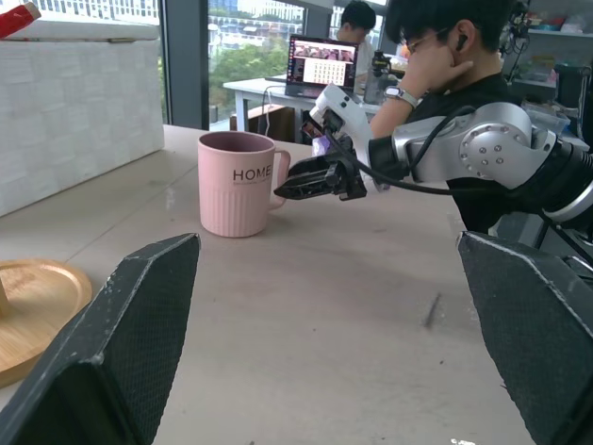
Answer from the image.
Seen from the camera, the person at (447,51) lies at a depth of 76 centimetres.
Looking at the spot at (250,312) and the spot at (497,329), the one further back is the spot at (250,312).
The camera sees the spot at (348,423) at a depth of 23 centimetres.
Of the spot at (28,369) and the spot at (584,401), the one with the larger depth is the spot at (28,369).
